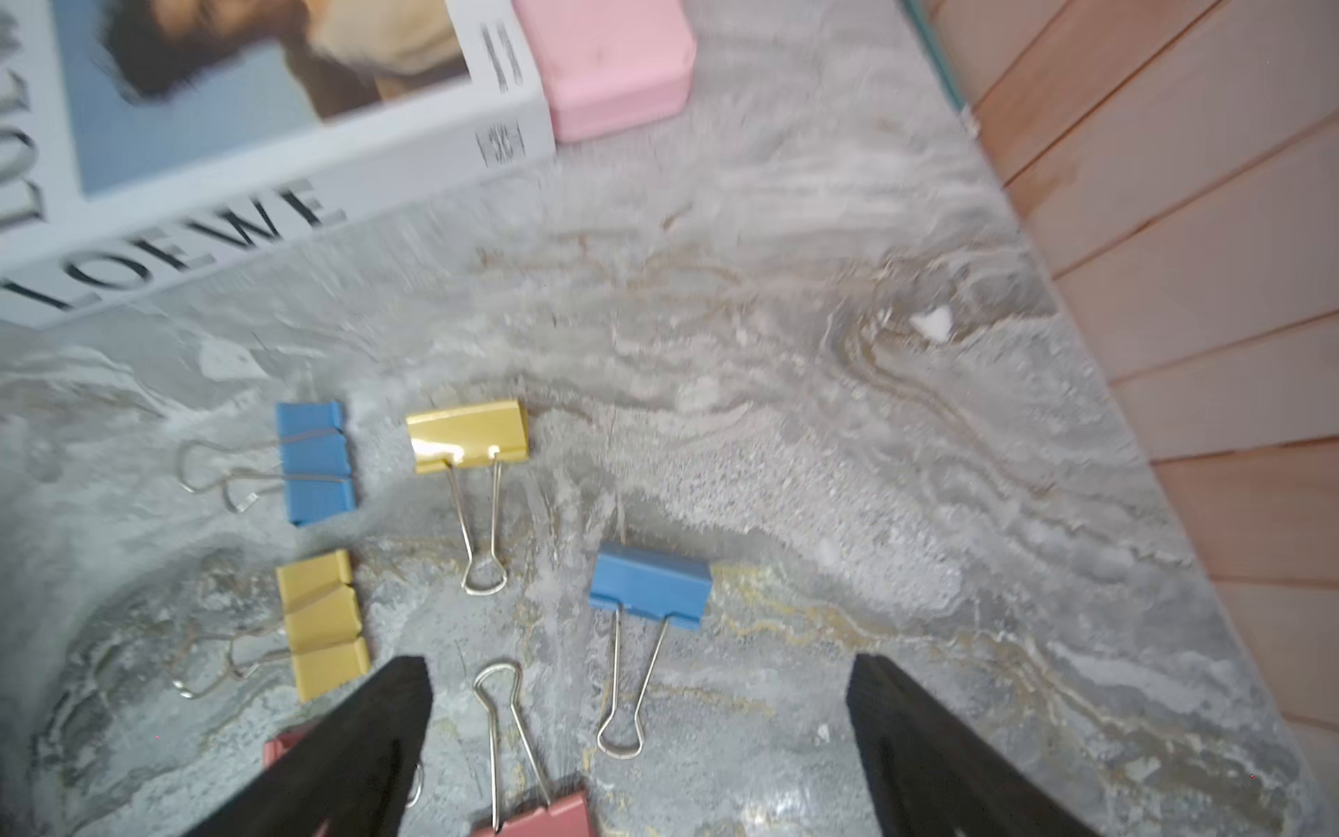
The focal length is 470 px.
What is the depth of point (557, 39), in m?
0.24
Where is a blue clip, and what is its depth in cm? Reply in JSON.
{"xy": [314, 446], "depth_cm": 21.6}
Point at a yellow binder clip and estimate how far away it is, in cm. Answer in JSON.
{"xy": [476, 434], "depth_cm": 21.6}
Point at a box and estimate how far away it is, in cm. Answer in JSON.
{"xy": [211, 129], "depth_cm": 21.4}
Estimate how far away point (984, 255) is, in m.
0.26
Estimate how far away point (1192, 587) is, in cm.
22.8
